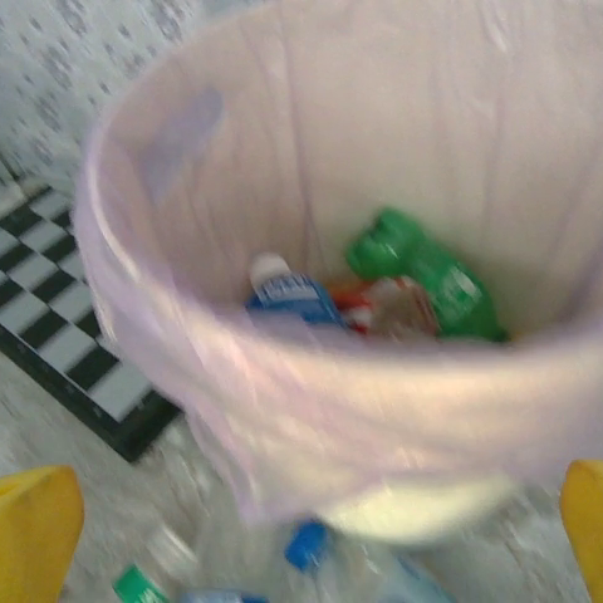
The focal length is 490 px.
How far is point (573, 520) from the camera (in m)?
0.090
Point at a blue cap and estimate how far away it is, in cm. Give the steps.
Pixel: (305, 549)
Endpoints: (291, 537), (323, 553)
Size in pixels = sqrt((323 - 291)^2 + (553 - 537)^2) = 36 px
True size ≈ 2.4 cm
Distance from the camera = focal length * true size / size in pixels = 490 * 2.4 / 36 = 32.7 cm
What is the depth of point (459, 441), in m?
0.145
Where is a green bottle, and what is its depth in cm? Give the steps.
Pixel: (395, 248)
Endpoints: (367, 231), (487, 340)
Size in pixels = sqrt((487 - 367)^2 + (340 - 231)^2) = 162 px
True size ≈ 12.7 cm
Distance from the camera = focal length * true size / size in pixels = 490 * 12.7 / 162 = 38.4 cm
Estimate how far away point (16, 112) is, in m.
0.642
